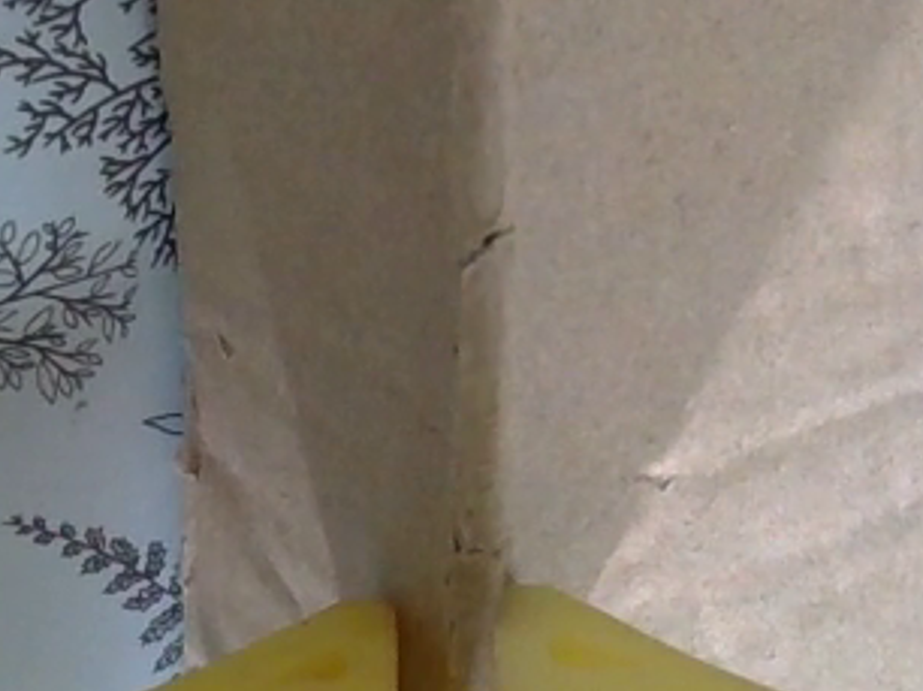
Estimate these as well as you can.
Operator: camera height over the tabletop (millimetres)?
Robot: 101 mm.
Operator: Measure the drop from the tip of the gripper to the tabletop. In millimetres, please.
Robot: 41 mm.
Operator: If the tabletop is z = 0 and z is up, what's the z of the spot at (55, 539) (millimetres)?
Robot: 0 mm.
